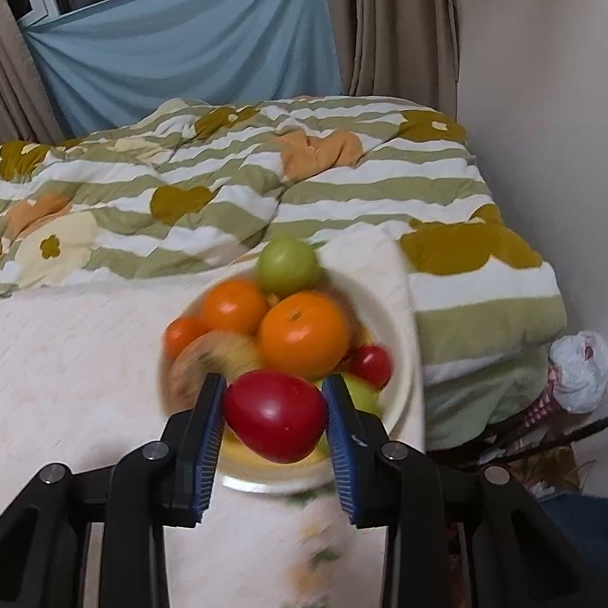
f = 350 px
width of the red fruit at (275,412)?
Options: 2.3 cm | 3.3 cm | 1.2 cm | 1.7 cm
3.3 cm
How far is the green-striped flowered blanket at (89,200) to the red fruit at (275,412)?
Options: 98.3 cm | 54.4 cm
98.3 cm
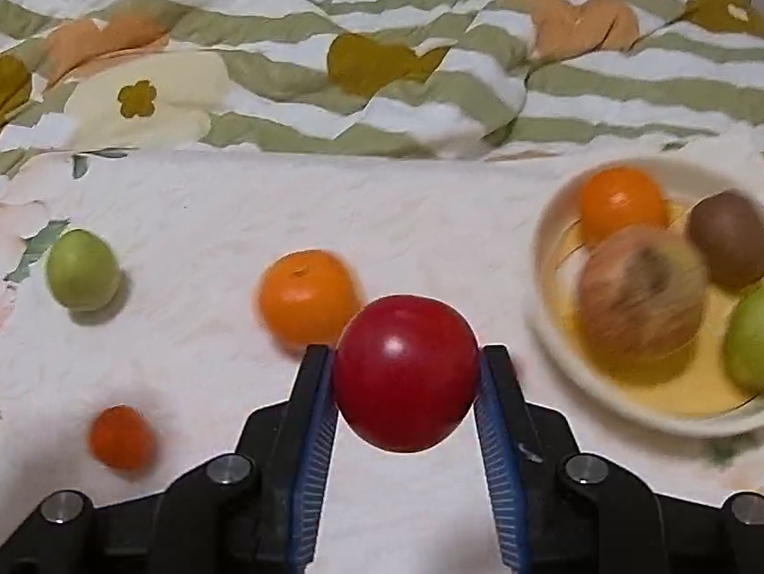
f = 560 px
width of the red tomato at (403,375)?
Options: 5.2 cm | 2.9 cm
2.9 cm
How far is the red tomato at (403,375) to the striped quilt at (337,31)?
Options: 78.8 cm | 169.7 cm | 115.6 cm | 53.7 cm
78.8 cm
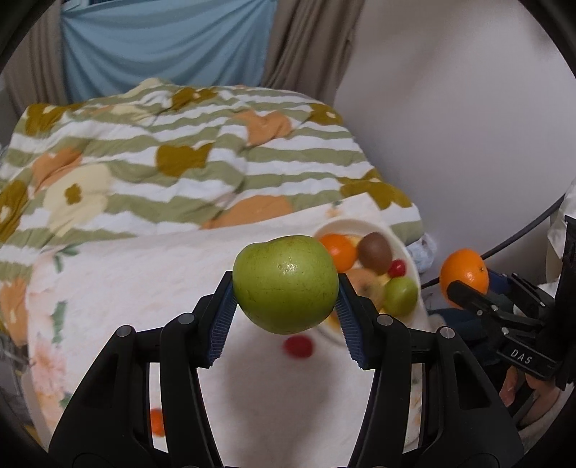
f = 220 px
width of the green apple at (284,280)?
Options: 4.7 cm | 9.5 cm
4.7 cm
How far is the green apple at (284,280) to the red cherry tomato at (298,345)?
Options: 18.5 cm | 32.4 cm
18.5 cm
